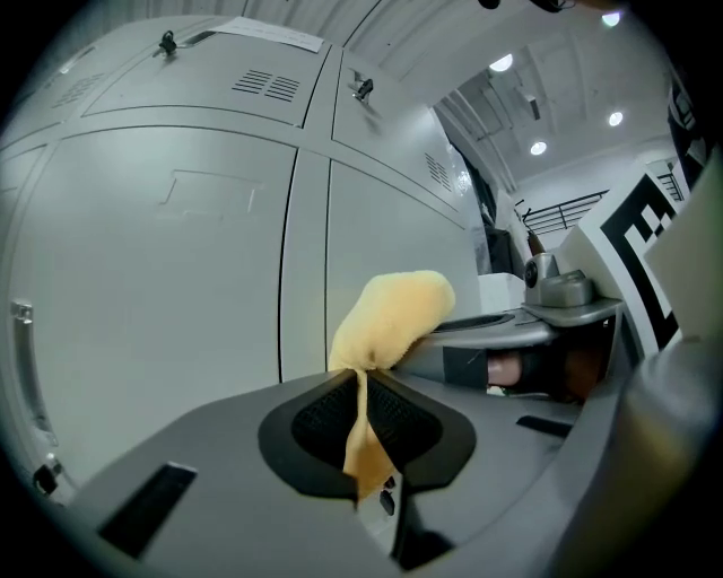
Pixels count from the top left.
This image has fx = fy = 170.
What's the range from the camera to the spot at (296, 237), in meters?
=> 0.11
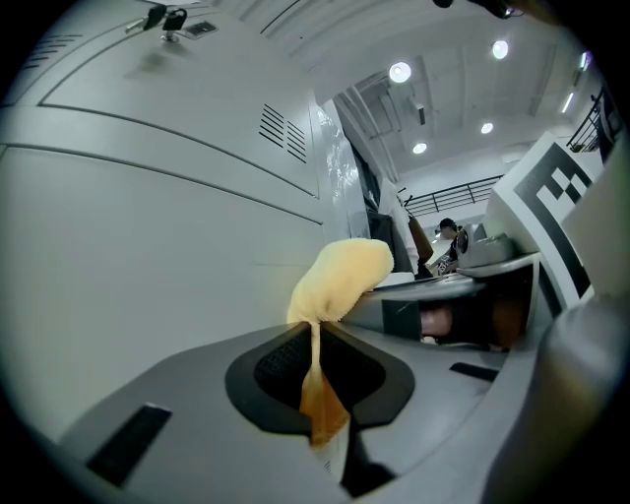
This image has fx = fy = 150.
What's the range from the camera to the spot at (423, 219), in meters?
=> 4.63
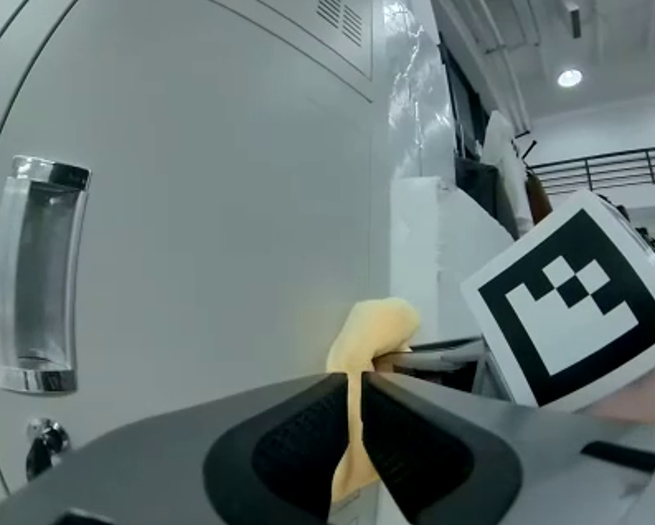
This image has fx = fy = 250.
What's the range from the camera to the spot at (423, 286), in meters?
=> 0.22
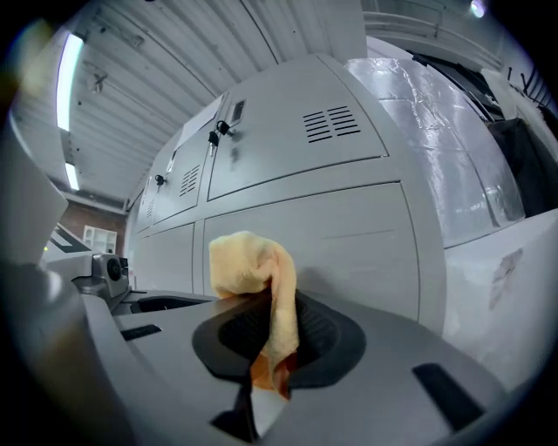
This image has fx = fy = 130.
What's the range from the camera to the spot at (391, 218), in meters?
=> 0.10
